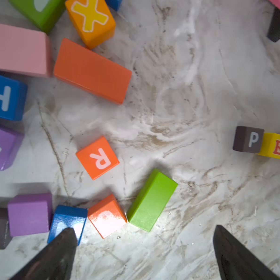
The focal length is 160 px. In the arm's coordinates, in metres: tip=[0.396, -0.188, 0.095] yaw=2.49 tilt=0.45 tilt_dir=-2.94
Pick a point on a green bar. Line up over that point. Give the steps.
Green bar: at (151, 199)
Spot straight below the gripper: (122, 183)
Offset right in the picture ~ 0.029 m
Offset up in the picture ~ -0.015 m
Picture right, in the arm's axes = (cos(yaw), sin(yaw)) = (cos(2.49), sin(2.49)) = (-0.795, 0.606)
Picture up, in the arm's axes = (-sin(yaw), cos(yaw)) = (-0.606, -0.795)
Move = offset right * picture right + offset up * picture up = 0.029 * (-0.795, 0.606) + (-0.015) * (-0.606, -0.795) = (-0.014, 0.029) m
Target = tip + move = (0.396, -0.188) + (-0.014, 0.029) = (0.382, -0.159) m
Length of the move = sqrt((-0.014)**2 + 0.029**2) = 0.032 m
Lined up to begin with (within 0.02 m)? 0.032 >= 0.02, so no
